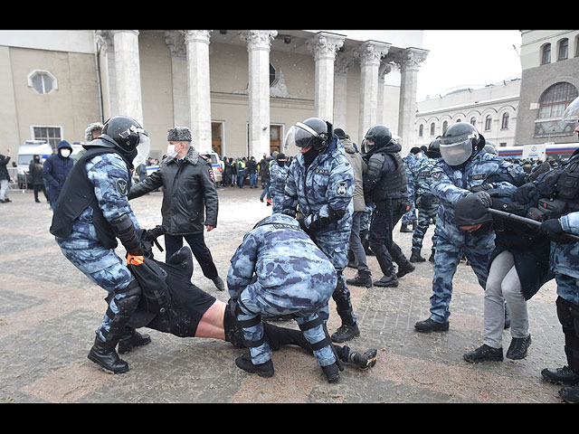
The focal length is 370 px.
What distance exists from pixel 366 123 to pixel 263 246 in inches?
946

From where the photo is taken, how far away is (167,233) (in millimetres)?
4527

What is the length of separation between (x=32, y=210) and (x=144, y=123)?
10734mm

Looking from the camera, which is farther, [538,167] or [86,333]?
[86,333]

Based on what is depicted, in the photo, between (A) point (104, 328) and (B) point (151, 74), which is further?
(B) point (151, 74)

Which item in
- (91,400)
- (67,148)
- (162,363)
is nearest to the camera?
(91,400)

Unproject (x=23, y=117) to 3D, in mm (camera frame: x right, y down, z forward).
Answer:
(-15921, -5920, 22203)

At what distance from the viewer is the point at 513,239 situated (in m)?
2.95

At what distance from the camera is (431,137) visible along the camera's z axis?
184 ft

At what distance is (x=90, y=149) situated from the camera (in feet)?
9.50

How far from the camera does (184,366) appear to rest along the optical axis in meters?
3.04

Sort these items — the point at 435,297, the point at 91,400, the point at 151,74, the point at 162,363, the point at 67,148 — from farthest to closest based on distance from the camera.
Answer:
the point at 151,74
the point at 67,148
the point at 435,297
the point at 162,363
the point at 91,400

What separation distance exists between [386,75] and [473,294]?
2872 centimetres

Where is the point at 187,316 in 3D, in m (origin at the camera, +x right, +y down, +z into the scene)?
(-0.85, 0.83, 3.11)

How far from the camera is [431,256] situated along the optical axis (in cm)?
644

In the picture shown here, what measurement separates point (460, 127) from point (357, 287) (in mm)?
2574

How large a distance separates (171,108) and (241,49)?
21.1ft

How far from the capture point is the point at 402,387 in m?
2.77

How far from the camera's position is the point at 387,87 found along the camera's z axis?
30422mm

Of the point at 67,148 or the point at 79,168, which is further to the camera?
the point at 67,148

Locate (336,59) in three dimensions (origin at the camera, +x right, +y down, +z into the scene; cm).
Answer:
(350, -1186, 2792)

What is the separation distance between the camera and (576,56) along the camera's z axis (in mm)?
32125

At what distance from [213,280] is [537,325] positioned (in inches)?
149
